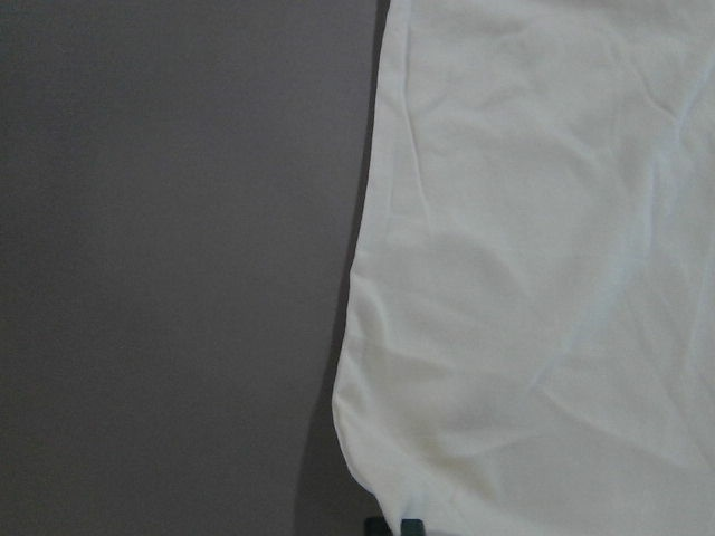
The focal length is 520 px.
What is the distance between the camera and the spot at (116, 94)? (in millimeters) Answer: 184 millimeters
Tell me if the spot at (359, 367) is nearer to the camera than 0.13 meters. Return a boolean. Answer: false
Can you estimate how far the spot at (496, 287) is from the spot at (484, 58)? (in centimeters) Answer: 9.1 centimeters
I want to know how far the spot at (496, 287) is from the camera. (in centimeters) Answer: 19.6 centimeters
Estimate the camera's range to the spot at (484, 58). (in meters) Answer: 0.205 meters
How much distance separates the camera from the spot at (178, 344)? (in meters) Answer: 0.177 meters
